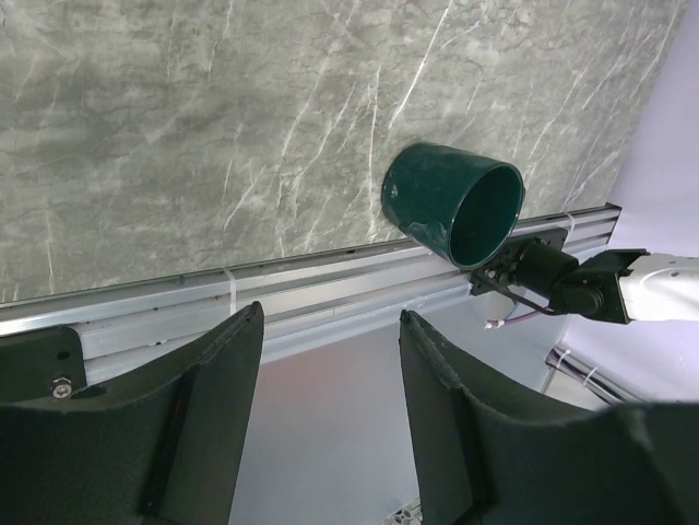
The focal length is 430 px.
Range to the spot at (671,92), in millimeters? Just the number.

644

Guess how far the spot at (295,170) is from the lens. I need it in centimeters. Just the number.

31.2

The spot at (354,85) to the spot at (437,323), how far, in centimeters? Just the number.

31.1

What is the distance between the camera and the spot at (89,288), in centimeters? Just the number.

26.1

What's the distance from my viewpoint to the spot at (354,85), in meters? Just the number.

0.311

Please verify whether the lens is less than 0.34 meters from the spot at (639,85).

nope

